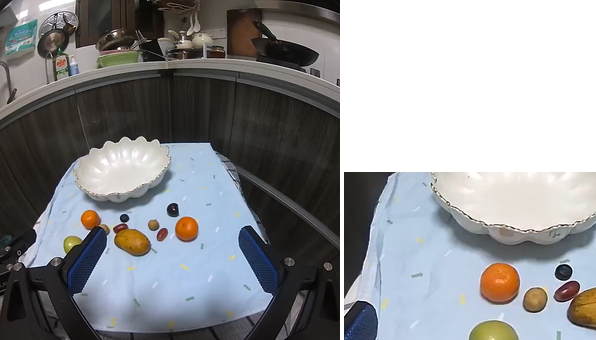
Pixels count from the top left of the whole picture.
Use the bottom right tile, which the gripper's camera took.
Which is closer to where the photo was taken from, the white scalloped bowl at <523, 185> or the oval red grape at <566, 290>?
The oval red grape
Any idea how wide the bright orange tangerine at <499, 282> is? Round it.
Approx. 0.04 m
